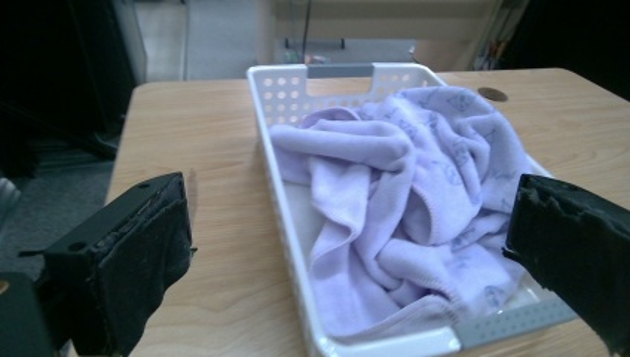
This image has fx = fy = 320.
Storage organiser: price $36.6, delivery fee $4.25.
<question>what is distance of the point at (244, 335) to the camera
Give it in inches. Answer in a sentence.</question>
<answer>I'd say 8.5 inches.</answer>
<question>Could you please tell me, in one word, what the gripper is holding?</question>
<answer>Nothing</answer>
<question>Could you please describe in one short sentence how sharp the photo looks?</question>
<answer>The photo looks soft and slightly blurry.</answer>
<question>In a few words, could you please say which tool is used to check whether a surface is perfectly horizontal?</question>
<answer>A spirit level</answer>
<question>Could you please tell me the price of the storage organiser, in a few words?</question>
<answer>$36.6</answer>
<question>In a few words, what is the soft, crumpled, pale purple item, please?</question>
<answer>A towel or cloth</answer>
<question>Which one is closer up, the towel at pixel (401, 195) or the basket at pixel (271, 97)? Tell me briefly.</question>
<answer>Closer: the towel</answer>
